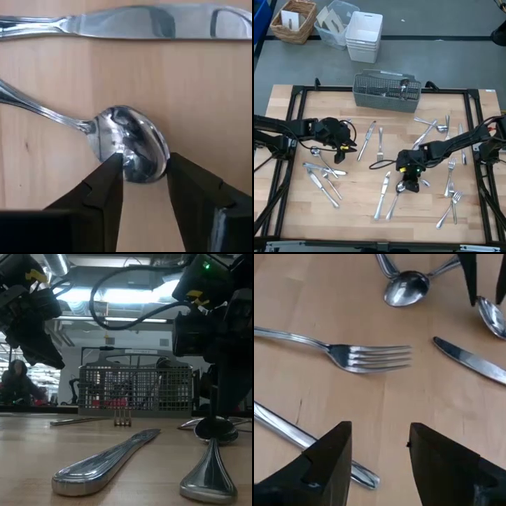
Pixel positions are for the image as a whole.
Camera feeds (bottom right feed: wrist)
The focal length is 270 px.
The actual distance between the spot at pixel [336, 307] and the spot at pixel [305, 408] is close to 113 millimetres.
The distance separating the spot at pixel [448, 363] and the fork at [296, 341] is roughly 148 millimetres.
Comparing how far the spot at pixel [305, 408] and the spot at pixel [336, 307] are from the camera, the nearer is the spot at pixel [305, 408].
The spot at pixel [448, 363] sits 275 millimetres from the camera.
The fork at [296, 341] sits 227 millimetres from the camera.
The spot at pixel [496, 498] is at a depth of 54 millimetres.
